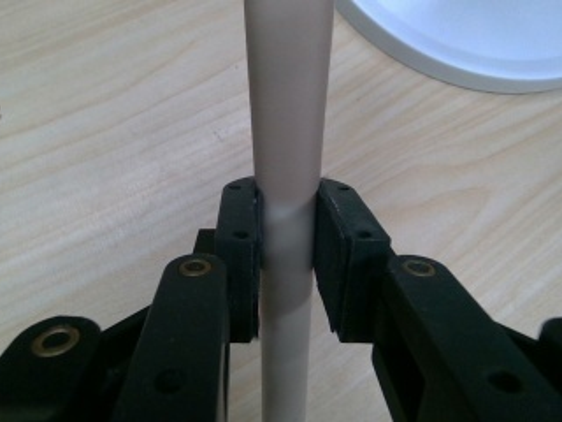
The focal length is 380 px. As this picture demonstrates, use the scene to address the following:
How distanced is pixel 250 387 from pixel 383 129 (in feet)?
0.437

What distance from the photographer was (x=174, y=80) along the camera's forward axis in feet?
0.593

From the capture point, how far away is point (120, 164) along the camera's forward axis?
0.167 metres

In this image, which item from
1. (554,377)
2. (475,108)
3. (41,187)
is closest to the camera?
(554,377)

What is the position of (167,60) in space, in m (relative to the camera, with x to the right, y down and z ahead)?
(-0.056, -0.074, 0.183)

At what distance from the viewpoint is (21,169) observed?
0.524ft

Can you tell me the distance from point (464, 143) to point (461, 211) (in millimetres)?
36

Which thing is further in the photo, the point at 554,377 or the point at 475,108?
the point at 475,108

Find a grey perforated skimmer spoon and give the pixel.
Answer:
(287,113)

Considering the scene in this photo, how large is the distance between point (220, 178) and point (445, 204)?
107mm

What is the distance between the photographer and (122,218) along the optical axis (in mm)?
161

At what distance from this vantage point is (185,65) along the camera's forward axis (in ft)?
0.601

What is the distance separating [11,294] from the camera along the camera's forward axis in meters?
0.147

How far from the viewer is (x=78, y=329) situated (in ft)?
0.198

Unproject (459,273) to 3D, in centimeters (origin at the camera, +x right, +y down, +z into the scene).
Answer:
(8.0, 2.8, 17.7)

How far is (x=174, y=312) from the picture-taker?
0.204ft
